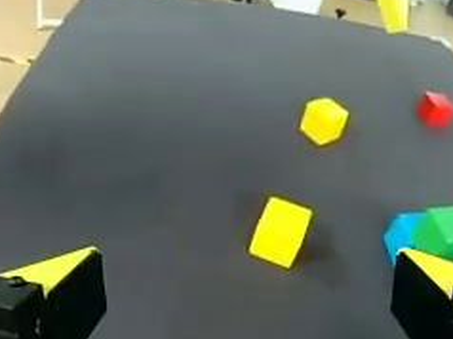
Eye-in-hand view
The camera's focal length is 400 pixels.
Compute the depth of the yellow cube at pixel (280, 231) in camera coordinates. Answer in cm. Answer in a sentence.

The camera sees the yellow cube at pixel (280, 231) at a depth of 25 cm.

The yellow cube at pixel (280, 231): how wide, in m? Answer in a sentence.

Side to side, the width of the yellow cube at pixel (280, 231) is about 0.03 m.

